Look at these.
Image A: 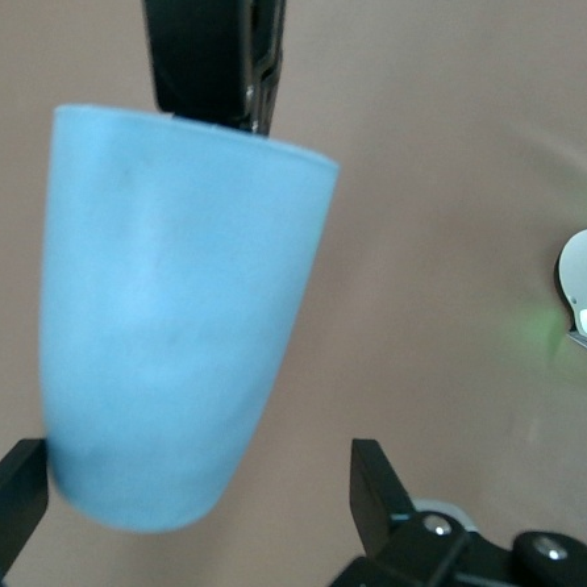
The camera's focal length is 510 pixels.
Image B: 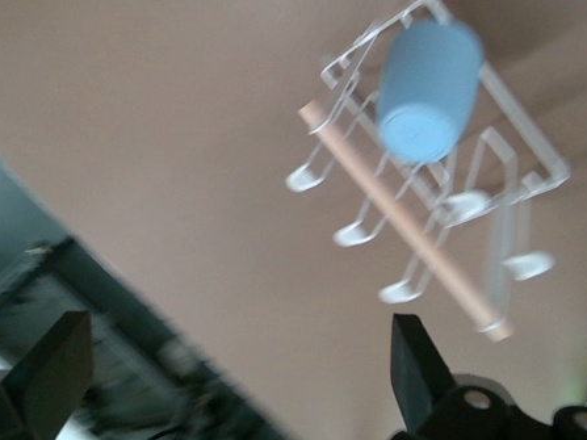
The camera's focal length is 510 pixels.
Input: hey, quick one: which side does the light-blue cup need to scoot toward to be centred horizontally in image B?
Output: Left.
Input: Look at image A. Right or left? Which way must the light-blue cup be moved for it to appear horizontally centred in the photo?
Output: Right.
